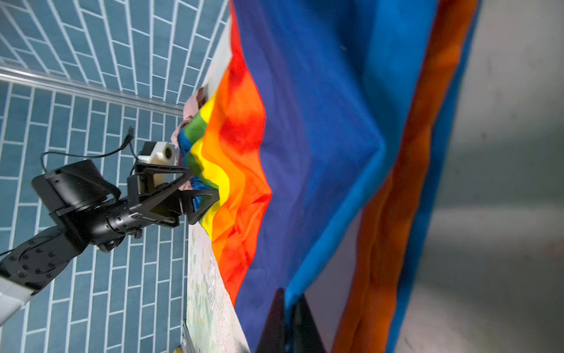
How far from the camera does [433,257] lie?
9.1 cm

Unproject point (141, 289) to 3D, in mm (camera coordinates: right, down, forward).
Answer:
(-484, 337, 663)

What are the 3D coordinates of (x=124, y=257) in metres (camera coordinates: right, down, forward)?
(-0.526, 0.230, 0.648)

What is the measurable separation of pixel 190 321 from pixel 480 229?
2.440ft

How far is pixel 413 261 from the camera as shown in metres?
0.098

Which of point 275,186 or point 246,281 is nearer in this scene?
point 275,186

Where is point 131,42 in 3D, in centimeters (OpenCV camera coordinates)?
(-37.2, -31.5, 47.8)

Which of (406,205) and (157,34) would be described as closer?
(406,205)

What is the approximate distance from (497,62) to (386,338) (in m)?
0.127

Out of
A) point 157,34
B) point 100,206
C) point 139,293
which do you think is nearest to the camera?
point 100,206

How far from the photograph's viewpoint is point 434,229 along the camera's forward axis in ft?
0.299

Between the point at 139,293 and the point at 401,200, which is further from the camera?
the point at 139,293

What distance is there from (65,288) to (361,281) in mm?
850

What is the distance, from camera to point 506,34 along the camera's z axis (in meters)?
0.074

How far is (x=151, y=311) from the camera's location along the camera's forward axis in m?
0.673

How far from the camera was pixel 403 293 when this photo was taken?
3.97 inches

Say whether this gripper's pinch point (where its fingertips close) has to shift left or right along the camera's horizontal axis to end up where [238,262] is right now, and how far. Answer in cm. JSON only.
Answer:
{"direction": "left", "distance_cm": 5.6}

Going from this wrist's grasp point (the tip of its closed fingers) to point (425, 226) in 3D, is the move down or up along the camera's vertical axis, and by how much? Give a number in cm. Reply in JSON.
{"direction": "up", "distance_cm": 3.1}

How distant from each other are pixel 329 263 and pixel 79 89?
2.865 feet

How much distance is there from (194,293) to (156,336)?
300 mm

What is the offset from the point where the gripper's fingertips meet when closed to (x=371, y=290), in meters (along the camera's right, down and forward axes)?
(0.050, 0.007, 0.018)

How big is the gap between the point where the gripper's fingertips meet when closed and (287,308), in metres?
0.013

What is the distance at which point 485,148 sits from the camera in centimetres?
7.8

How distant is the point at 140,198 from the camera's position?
0.922 ft

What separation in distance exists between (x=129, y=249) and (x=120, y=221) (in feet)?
1.508

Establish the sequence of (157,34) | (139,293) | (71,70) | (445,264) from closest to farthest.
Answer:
(445,264)
(157,34)
(71,70)
(139,293)

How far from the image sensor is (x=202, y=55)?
538mm
